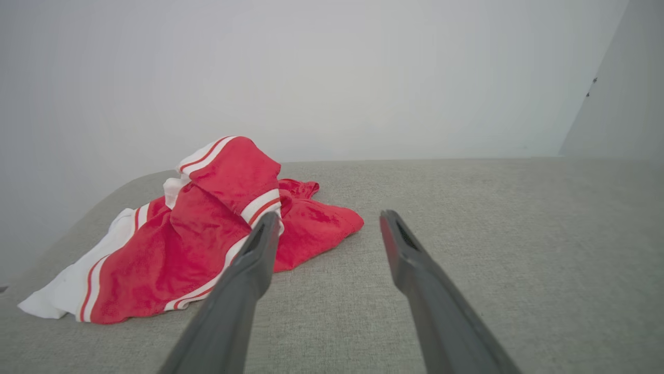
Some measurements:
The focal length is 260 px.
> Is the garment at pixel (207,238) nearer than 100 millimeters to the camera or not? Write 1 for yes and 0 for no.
0
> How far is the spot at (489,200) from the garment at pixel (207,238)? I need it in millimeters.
341
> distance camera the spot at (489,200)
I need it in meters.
0.332
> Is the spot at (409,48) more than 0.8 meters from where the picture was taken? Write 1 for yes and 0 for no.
0
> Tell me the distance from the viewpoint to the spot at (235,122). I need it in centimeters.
56.7
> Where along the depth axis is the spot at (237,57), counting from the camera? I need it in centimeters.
49.3
